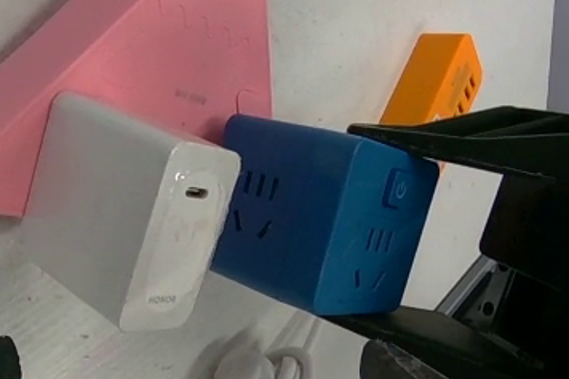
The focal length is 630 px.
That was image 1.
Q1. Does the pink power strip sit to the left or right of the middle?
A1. left

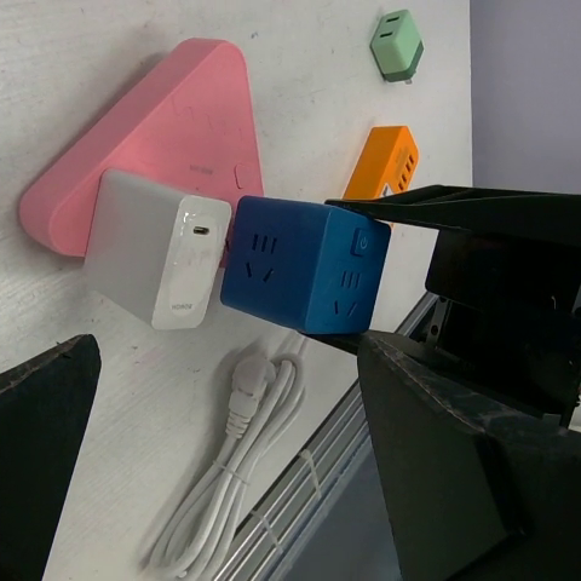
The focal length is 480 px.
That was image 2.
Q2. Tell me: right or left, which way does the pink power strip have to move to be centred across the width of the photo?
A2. right

